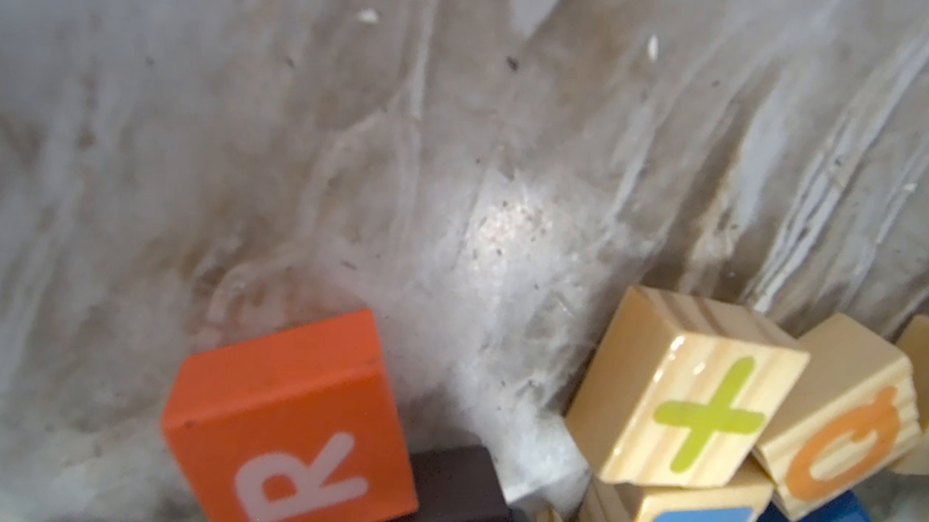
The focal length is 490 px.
If you stood behind the camera looking the way it points, which hand would be on the side of the glared wood block at x=696, y=367: right or left?
A. left
B. right
B. right

Of two statements, 'the glared wood block at x=696, y=367 is left of the centre' and 'the glared wood block at x=696, y=367 is right of the centre', which is true, the first or the second?
A. the second
B. the first
A. the second

